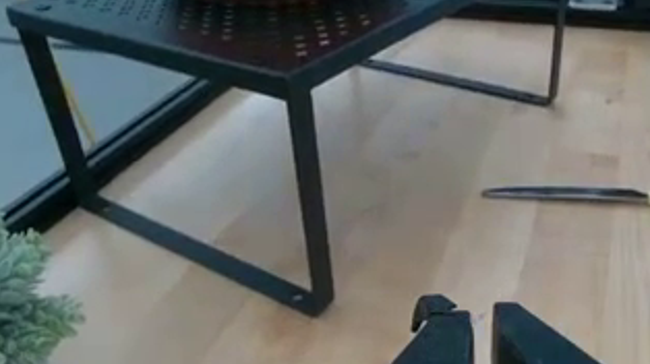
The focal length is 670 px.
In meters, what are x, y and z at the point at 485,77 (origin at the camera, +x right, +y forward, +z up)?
(0.150, 0.611, 0.097)

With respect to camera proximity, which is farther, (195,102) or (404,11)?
(195,102)

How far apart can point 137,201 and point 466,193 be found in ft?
0.74

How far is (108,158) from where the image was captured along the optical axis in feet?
1.66

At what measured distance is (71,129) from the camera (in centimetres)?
45.8

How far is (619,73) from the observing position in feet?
1.95

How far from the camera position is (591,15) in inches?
27.85

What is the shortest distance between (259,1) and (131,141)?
0.677 feet

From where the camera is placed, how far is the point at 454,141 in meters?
0.51

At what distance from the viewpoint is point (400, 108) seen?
0.57 metres

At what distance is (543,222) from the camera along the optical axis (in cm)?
40.8

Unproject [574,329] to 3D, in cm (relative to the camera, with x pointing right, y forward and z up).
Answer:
(12.7, 32.6, -7.5)

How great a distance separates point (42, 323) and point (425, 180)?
0.27 meters

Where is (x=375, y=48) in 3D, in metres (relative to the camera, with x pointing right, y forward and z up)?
(0.026, 0.332, 0.065)

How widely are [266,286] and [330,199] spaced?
9.8 cm

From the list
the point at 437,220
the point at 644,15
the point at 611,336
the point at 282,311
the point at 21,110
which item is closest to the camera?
the point at 611,336

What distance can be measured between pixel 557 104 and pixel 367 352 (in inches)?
12.55

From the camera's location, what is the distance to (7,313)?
0.25m

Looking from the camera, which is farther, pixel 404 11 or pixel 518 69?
pixel 518 69

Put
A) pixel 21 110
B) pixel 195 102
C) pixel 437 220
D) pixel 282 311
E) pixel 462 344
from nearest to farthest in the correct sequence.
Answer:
pixel 462 344, pixel 282 311, pixel 437 220, pixel 195 102, pixel 21 110

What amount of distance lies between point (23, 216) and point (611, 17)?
59.3 cm

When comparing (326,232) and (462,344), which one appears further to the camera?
(326,232)

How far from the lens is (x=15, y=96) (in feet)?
9.81
